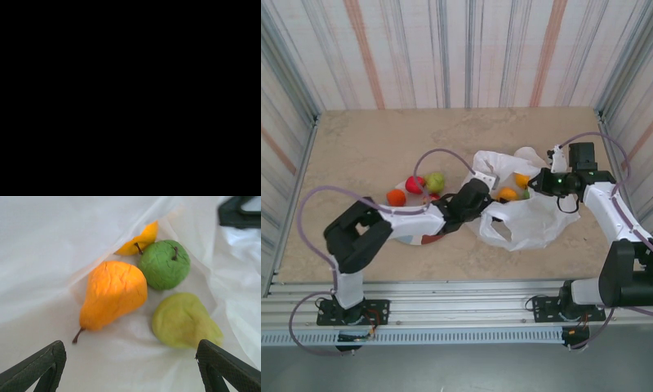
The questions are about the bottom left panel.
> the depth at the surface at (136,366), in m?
Around 0.187 metres.
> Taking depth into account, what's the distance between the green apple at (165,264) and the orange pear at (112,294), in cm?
Straight line: 8.2 centimetres.
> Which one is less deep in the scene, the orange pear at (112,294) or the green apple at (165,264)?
The orange pear, it seems.
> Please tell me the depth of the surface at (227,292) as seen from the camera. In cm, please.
The camera is 31.0 centimetres from the surface at (227,292).
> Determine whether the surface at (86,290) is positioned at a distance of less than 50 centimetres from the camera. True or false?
True
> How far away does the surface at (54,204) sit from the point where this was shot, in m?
It's 0.247 metres away.
